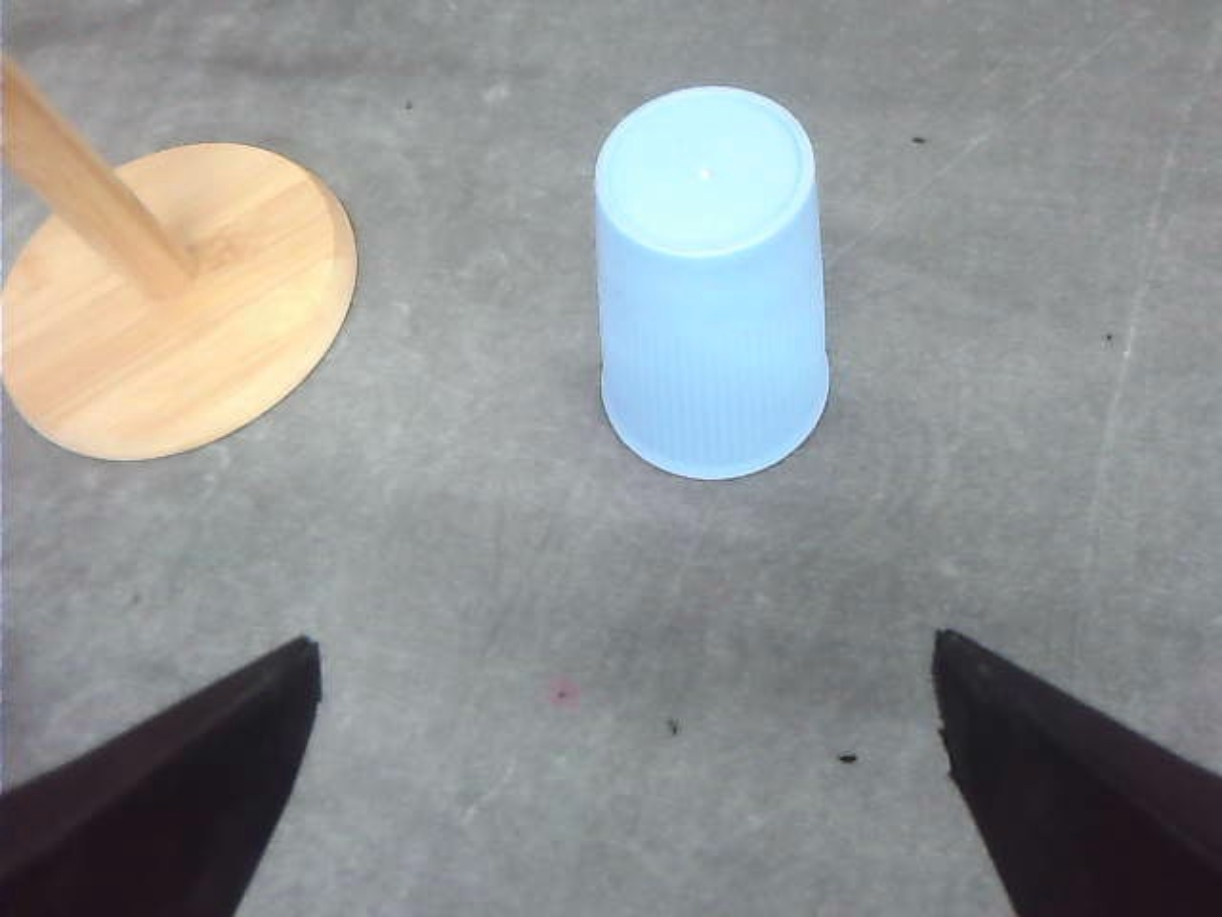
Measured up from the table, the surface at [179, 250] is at 2.2 cm.
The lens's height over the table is 28.1 cm.
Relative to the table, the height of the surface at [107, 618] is 0.0 cm.
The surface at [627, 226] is 10.8 cm above the table.
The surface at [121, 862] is 20.4 cm above the table.
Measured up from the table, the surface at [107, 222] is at 5.3 cm.
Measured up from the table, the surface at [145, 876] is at 20.0 cm.
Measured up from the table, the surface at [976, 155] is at 0.0 cm.
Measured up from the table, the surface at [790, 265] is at 9.2 cm.
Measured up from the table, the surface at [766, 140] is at 10.8 cm.
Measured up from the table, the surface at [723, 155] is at 10.8 cm.
